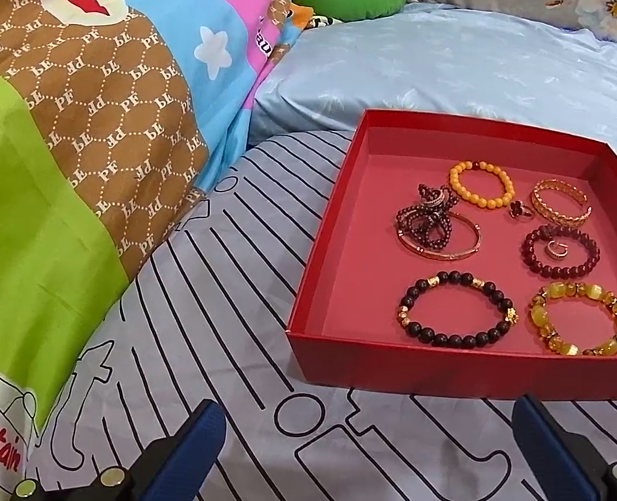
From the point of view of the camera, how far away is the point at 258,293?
0.234m

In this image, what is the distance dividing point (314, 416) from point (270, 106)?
35.1cm

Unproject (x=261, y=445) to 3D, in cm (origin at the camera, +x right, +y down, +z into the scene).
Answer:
(-2.6, 9.6, 16.2)

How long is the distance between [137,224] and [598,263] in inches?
14.19

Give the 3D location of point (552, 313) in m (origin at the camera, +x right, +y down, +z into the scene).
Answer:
(0.149, 0.036, 0.184)

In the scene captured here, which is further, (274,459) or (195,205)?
(195,205)

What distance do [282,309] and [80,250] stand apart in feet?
0.520

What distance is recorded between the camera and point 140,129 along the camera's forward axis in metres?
0.269

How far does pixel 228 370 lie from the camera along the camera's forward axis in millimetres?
196

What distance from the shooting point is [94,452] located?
0.542ft

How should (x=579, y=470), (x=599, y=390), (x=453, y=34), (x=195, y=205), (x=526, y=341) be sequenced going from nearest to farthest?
(x=579, y=470), (x=599, y=390), (x=526, y=341), (x=195, y=205), (x=453, y=34)

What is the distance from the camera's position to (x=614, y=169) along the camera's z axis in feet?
0.757

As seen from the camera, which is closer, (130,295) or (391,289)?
(391,289)

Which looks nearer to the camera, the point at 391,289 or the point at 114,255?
the point at 391,289

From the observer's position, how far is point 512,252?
0.226 m

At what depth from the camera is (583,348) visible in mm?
162

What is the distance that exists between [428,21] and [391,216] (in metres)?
0.736

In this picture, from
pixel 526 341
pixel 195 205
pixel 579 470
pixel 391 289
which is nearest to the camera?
pixel 579 470

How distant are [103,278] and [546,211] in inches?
13.74

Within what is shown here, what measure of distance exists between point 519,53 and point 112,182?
0.668 m

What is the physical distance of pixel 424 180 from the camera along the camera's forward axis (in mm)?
297

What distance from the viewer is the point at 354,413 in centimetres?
16.7

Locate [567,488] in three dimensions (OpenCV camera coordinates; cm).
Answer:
(6.1, 5.6, 5.5)
